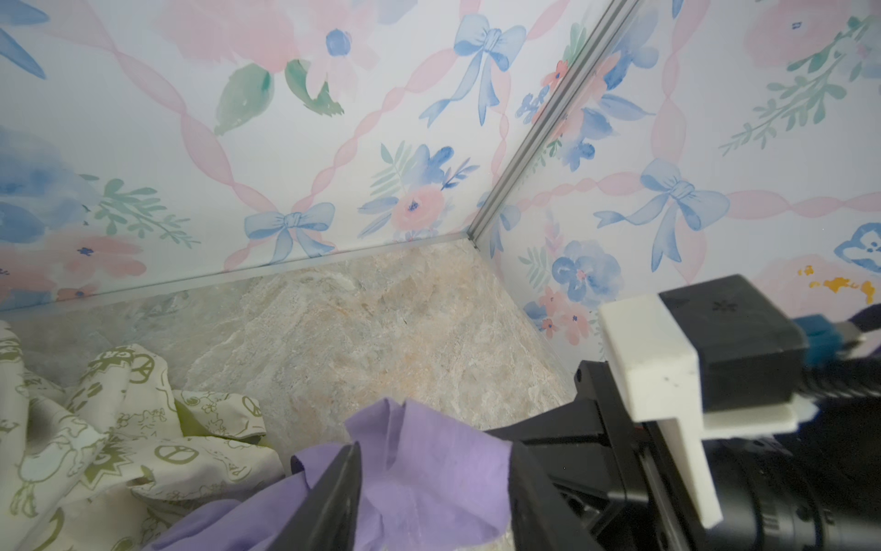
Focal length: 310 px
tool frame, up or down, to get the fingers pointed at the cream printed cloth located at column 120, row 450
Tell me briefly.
It's down.

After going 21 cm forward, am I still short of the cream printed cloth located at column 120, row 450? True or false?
False

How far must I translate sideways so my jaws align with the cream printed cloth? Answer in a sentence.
The sideways correction needed to align the end effector with the cream printed cloth is 24.5 cm left.

